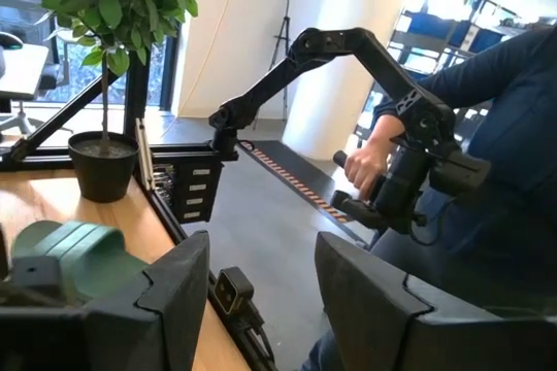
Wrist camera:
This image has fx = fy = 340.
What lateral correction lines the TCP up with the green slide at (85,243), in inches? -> Looks like 7.7 in left.
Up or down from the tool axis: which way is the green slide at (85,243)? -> Move down.
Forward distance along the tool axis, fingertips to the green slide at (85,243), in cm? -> 26.9 cm in the pointing direction.
